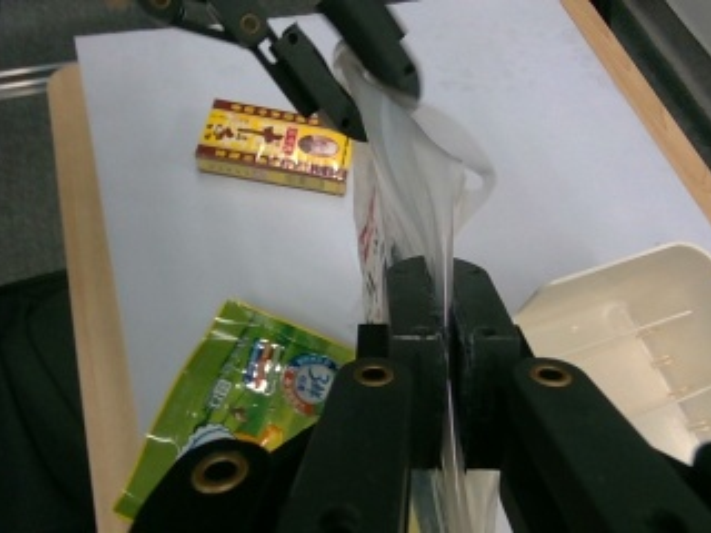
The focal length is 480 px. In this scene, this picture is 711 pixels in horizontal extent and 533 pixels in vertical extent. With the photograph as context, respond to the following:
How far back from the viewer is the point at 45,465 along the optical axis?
16.26 inches

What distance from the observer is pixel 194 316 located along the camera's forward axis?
354 mm

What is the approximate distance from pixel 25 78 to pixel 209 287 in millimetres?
1210

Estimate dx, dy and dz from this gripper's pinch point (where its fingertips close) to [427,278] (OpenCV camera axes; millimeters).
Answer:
(-1, -4, -10)

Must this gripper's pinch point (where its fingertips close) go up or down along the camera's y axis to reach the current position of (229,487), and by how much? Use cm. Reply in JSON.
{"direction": "down", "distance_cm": 1.8}

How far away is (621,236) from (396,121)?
0.334 metres

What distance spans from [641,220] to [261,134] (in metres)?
0.337

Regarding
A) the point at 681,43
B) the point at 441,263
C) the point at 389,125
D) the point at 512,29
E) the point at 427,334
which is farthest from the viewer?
the point at 681,43

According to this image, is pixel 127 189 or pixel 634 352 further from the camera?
pixel 127 189

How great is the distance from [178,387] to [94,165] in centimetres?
22.1

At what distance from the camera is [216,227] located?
38.5cm

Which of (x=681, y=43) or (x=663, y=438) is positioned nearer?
(x=663, y=438)

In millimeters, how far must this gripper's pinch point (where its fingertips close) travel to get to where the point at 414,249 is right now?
16

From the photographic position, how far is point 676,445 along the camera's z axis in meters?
0.328

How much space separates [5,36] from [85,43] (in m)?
1.110

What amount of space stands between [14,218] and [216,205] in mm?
926

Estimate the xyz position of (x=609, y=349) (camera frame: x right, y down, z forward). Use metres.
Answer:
(0.195, 0.064, 0.356)

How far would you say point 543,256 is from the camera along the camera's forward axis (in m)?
0.391

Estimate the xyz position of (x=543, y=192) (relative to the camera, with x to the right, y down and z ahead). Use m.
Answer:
(0.167, -0.066, 0.418)

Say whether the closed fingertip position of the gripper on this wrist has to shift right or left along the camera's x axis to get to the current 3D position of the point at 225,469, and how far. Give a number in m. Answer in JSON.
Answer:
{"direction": "left", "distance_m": 0.032}

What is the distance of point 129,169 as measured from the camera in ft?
1.321

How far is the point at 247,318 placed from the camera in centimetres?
33.0

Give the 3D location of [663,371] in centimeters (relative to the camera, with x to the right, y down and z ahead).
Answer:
(23.2, 8.0, 34.7)

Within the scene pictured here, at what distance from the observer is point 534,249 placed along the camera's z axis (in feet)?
1.290

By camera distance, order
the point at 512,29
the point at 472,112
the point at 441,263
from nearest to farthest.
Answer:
the point at 441,263 → the point at 472,112 → the point at 512,29

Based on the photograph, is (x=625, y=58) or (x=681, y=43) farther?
(x=681, y=43)

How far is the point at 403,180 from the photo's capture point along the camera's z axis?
0.465ft
